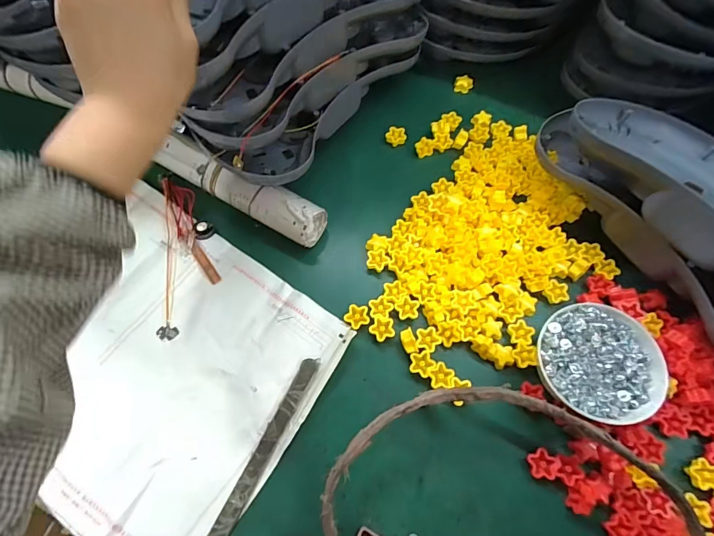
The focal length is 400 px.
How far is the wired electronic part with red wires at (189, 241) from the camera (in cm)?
46.4
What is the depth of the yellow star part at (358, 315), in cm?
43.3
